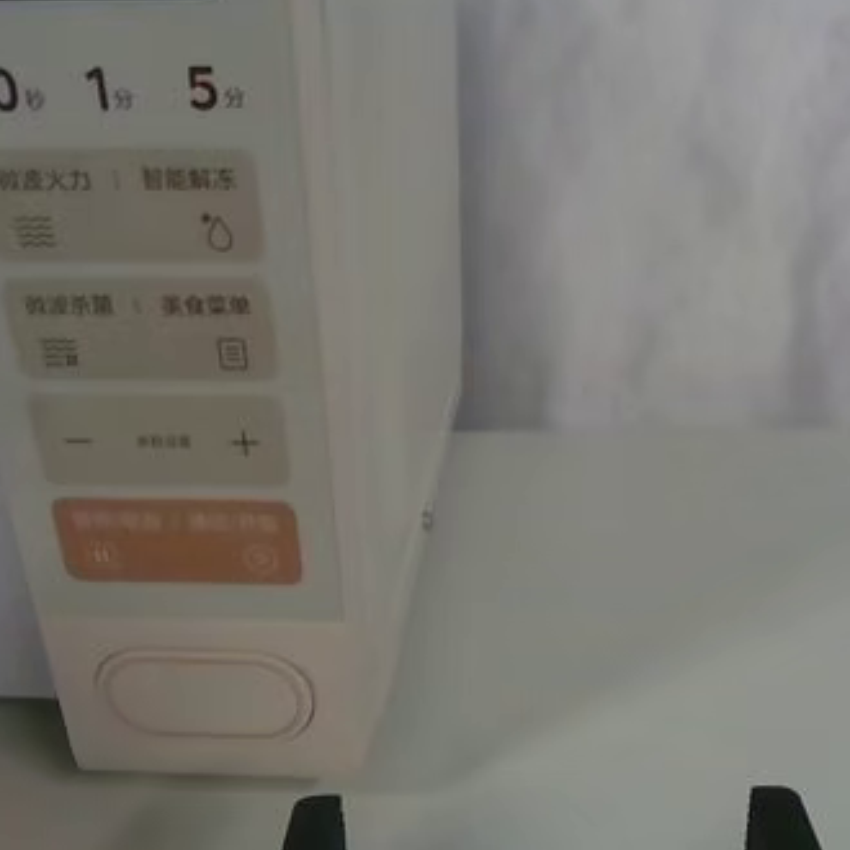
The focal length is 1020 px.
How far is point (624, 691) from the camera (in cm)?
33.0
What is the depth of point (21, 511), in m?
0.240
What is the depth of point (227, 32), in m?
0.191
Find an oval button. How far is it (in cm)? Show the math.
Position in the image: (207, 701)
Opposite edges: (101, 691), (311, 701)
Span in pixels = sqrt((311 - 101)^2 + (701 - 691)^2) = 210 px
Actual span: about 5.6 cm
Depth = focal length * actual span / span in pixels = 1020 * 5.6 / 210 = 27.2 cm
